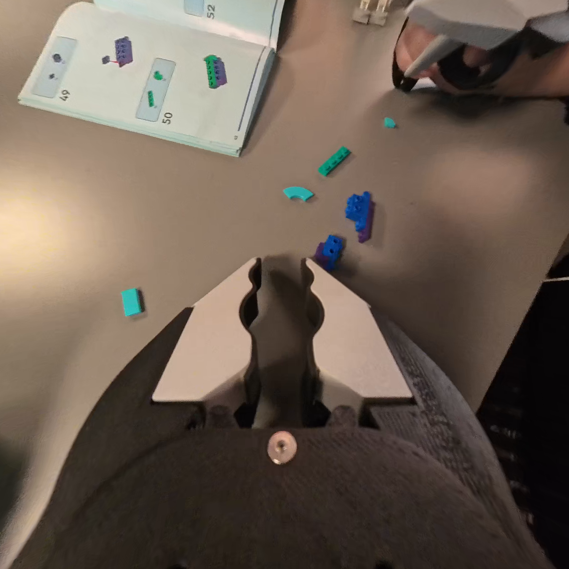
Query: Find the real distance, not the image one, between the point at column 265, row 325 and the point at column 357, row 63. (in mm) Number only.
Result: 266
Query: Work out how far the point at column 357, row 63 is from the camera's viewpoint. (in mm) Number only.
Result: 231
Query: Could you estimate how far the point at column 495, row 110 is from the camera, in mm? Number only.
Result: 227
